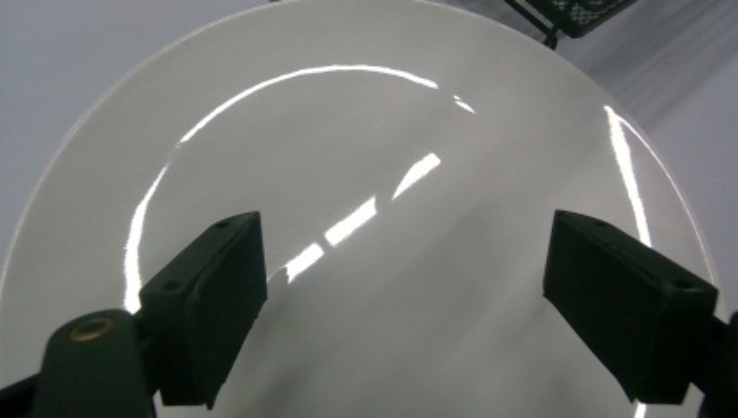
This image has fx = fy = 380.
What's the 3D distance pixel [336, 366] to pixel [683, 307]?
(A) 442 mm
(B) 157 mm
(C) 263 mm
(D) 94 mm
D

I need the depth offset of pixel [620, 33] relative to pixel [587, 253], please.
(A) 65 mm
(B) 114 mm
B

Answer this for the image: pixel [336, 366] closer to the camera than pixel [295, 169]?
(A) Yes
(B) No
A

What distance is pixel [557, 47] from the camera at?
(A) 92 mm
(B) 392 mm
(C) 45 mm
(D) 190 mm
D

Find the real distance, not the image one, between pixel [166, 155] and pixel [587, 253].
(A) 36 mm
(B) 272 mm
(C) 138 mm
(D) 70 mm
C

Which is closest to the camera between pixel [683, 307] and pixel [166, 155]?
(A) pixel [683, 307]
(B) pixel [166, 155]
A

